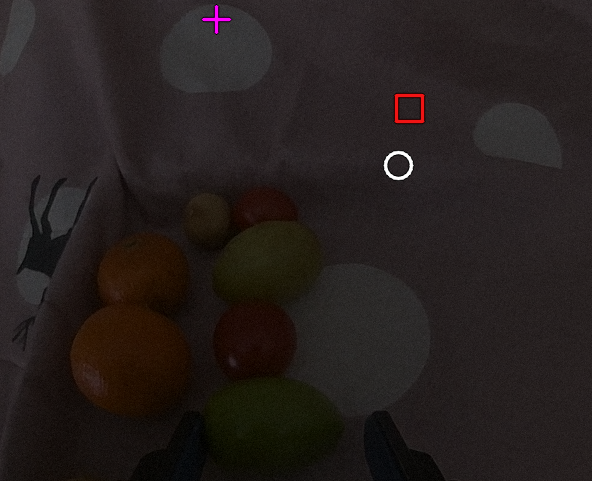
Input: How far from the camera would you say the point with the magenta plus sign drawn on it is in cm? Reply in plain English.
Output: Roughly 19.8 cm.
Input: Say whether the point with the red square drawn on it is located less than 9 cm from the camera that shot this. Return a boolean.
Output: false
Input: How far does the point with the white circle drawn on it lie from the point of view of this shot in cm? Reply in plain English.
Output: Close to 17.0 cm.
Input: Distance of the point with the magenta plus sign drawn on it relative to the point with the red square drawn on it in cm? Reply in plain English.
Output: Close to 12.7 cm.
